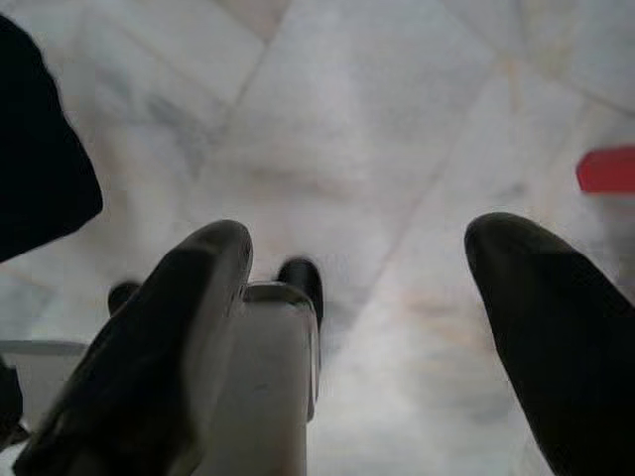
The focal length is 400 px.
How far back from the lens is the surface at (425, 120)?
58.3cm from the camera.
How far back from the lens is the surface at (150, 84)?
60.7cm from the camera.
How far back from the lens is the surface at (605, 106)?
58.5cm from the camera.
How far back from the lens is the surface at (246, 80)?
59.7cm from the camera.
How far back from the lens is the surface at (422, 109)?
58.3cm from the camera.
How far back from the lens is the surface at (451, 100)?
57.9cm from the camera.
